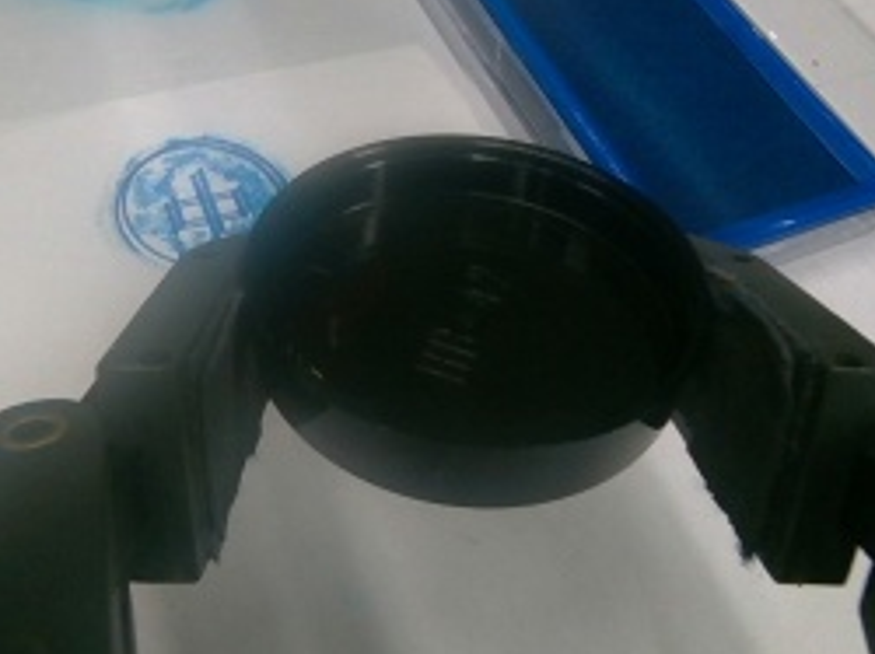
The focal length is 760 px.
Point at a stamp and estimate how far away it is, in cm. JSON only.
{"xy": [197, 187], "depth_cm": 18.4}
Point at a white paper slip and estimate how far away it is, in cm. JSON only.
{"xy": [29, 218], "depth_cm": 17.1}
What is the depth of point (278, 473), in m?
0.150
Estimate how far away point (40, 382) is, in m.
0.151
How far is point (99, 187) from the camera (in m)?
0.179
